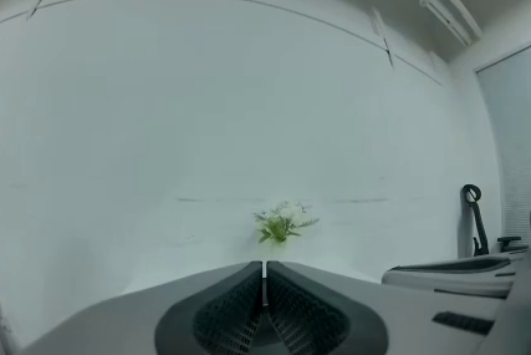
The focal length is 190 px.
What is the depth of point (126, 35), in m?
0.579
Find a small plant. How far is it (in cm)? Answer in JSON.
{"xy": [281, 223], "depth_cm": 53.8}
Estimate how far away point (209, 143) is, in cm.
63.1
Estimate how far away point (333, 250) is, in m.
0.720
